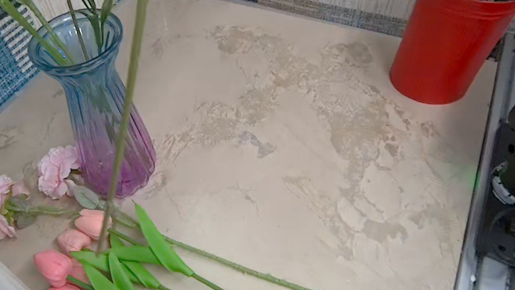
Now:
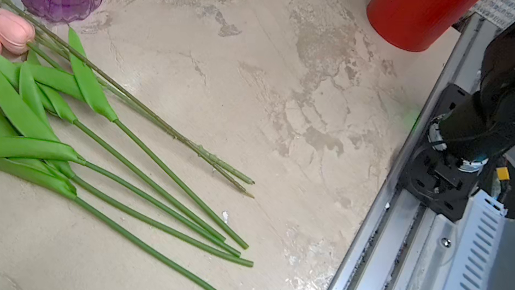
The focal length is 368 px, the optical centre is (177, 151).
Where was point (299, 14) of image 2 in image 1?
[325, 108]
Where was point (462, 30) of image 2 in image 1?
[498, 57]
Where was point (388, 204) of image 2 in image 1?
[473, 277]
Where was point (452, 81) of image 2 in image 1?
[503, 117]
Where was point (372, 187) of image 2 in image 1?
[449, 265]
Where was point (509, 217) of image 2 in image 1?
out of view
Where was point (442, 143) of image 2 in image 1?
[511, 196]
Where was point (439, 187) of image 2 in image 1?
out of view
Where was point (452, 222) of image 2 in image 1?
out of view
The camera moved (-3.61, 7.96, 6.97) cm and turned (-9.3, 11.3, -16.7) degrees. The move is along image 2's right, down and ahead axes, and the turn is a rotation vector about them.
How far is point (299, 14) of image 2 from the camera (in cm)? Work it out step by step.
Match in image 1: (325, 108)
Lens distortion: small, but non-square pixels can throw off triangulation
Depth: about 52.4 cm
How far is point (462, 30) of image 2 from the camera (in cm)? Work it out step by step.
Match in image 1: (498, 57)
Lens distortion: small, but non-square pixels can throw off triangulation
Depth: about 59.2 cm
